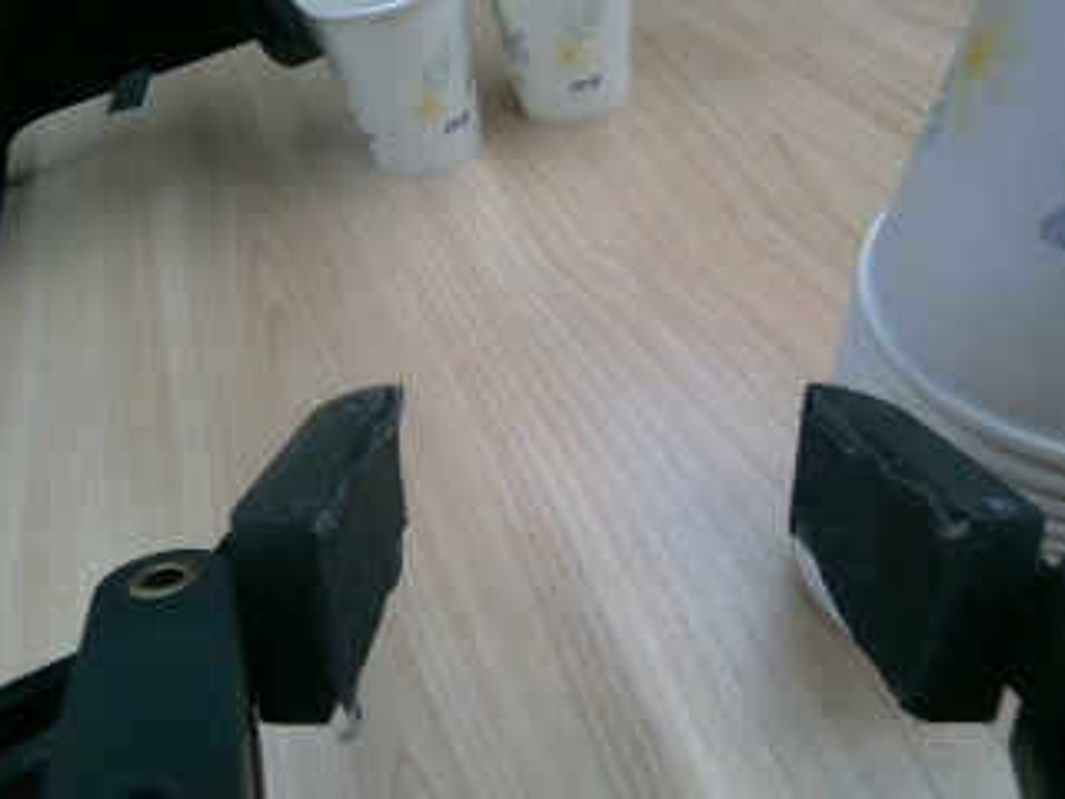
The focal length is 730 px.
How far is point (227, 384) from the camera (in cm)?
27.1
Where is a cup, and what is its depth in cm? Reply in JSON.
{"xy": [564, 38], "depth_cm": 30.8}
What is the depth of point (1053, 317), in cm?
9.3
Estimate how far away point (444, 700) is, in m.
0.188
